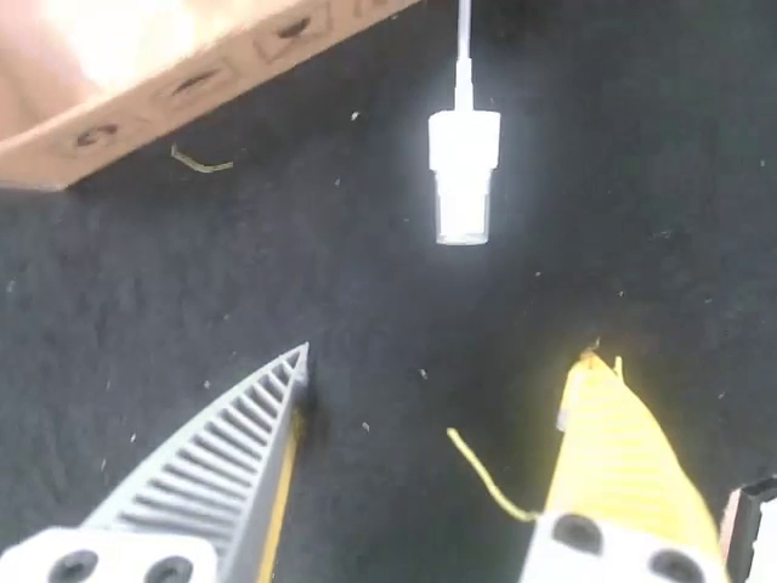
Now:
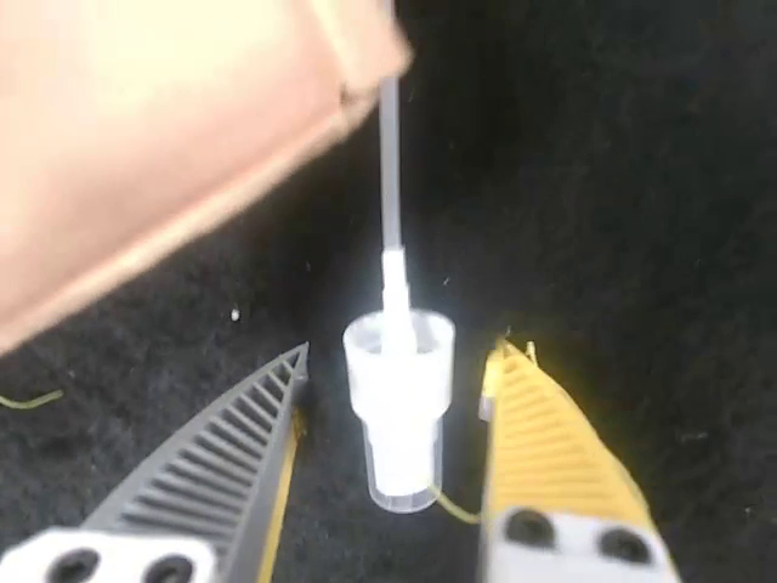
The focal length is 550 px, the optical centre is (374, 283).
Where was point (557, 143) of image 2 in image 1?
[564, 33]
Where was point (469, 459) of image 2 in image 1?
[505, 252]
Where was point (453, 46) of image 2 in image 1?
out of view
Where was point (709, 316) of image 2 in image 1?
[666, 151]
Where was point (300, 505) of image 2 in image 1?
[384, 283]
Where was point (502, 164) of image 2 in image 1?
[529, 44]
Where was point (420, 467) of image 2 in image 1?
[479, 208]
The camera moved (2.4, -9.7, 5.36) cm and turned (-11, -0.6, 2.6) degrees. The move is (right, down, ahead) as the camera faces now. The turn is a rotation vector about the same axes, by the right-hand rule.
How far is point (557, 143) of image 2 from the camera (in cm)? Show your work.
Match in image 1: (564, 33)
Lens distortion: small
Corrected for the turn = (564, 33) rotated by (11, 0.6, -2.6) degrees = (578, -120)
Parallax in y = -120 − 143 = -263 px
Pixels from centre = -120 − 283 = -403 px
Depth = (focal length × move down − pixels from centre × move ahead) ÷ parallax = (550 × (-9.7) − (-403) × 5.36) ÷ (-263) = (-5335 − (-2160.08)) ÷ (-263) = -3174.92 ÷ (-263) = 12.1 cm
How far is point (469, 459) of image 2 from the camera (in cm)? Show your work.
Match in image 1: (505, 252)
Lens distortion: small
Corrected for the turn = (505, 252) rotated by (11, 0.6, -2.6) degrees = (511, 137)
Parallax in y = 137 − 459 = -322 px
Pixels from centre = 137 − 283 = -146 px
Depth = (focal length × move down − pixels from centre × move ahead) ÷ parallax = (550 × (-9.7) − (-146) × 5.36) ÷ (-322) = (-5335 − (-782.56)) ÷ (-322) = -4552.44 ÷ (-322) = 14.1 cm
